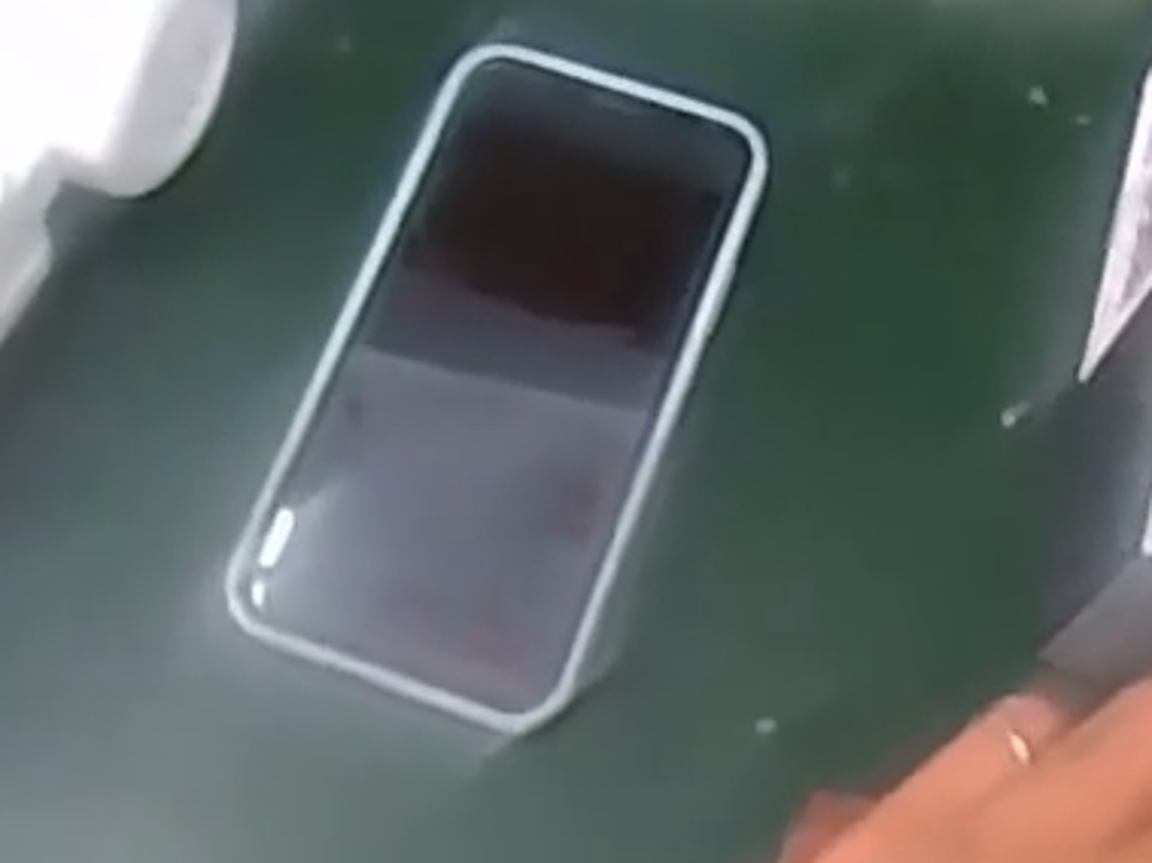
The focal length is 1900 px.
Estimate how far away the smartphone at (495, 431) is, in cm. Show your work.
Edges: (620, 76), (387, 690)
Real size across the view ≈ 13.7 cm
Size in pixels = √((620 - 387)² + (690 - 76)²) = 657 px
Distance from the camera = focal length · real size / size in pixels = 1900 · 13.7 / 657 = 39.6 cm
